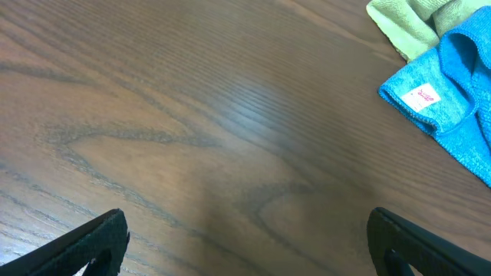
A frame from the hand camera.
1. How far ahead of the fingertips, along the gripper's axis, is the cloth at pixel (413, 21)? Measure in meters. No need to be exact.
0.24
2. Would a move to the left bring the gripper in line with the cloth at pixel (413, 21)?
Nope.
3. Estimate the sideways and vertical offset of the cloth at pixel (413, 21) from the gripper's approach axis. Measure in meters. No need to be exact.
right 0.19; up 0.07
